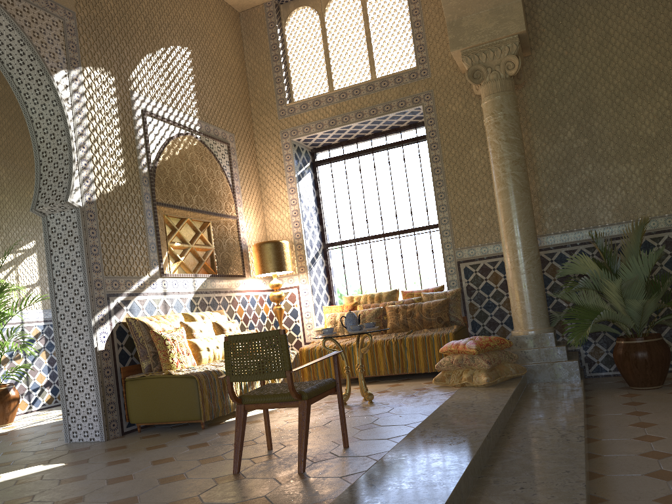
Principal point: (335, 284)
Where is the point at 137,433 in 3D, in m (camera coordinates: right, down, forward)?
(-2.70, 2.03, 7.91)

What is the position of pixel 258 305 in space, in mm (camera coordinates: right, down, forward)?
(-1546, 421, 11648)

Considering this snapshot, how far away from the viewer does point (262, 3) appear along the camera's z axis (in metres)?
12.3

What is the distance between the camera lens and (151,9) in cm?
974

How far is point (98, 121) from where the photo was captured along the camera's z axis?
325 inches

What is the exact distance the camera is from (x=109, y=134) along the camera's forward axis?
843cm

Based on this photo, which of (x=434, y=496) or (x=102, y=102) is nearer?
(x=434, y=496)

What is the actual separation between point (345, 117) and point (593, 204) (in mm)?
4945

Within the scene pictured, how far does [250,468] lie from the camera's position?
17.1ft

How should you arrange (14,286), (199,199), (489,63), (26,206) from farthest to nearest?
1. (26,206)
2. (14,286)
3. (199,199)
4. (489,63)

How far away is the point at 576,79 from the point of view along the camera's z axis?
392 inches

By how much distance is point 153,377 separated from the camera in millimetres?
7721

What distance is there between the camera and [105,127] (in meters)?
8.38

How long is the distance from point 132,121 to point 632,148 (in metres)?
8.08

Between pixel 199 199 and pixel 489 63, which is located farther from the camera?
pixel 199 199

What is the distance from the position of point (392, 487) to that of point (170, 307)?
595cm

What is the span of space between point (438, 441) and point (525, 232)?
5.17 meters

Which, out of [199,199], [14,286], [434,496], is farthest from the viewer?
[14,286]

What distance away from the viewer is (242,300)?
11119mm

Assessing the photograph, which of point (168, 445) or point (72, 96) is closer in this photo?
point (168, 445)

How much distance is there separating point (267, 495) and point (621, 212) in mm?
8038

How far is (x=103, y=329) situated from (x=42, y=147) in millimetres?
2639

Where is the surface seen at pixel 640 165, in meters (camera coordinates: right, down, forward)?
(5.02, -1.96, 9.60)
